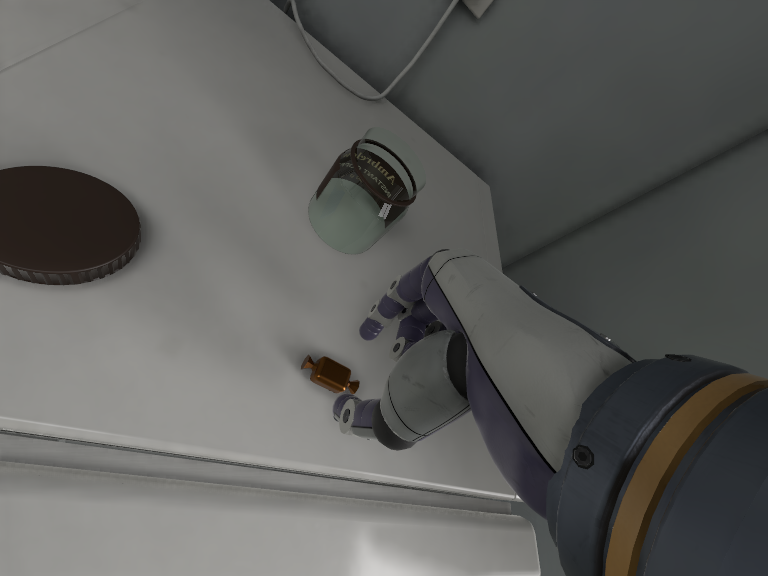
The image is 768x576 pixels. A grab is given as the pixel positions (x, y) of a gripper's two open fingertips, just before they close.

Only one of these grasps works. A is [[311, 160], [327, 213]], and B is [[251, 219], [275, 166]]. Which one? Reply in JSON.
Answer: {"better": "A", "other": "misses"}

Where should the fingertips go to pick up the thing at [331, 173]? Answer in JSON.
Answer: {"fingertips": [[308, 179], [335, 192]]}

